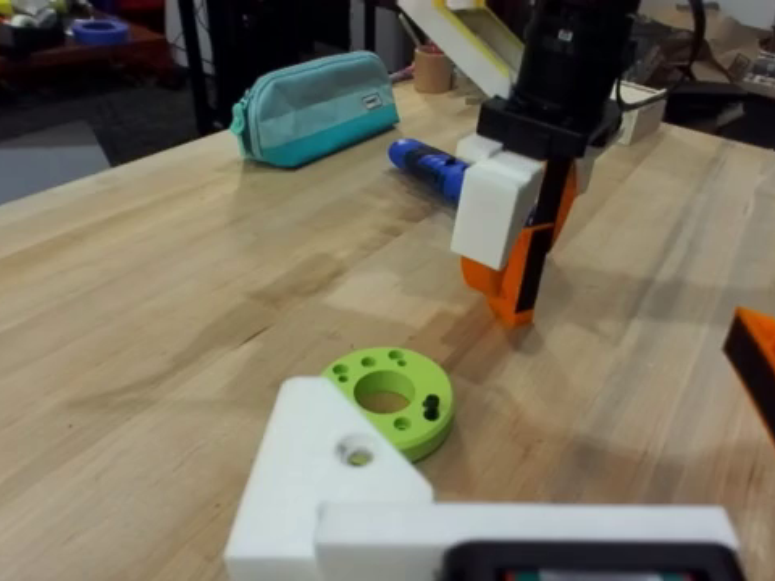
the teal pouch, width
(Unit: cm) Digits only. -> 9.9
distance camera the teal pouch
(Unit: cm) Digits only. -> 64.0
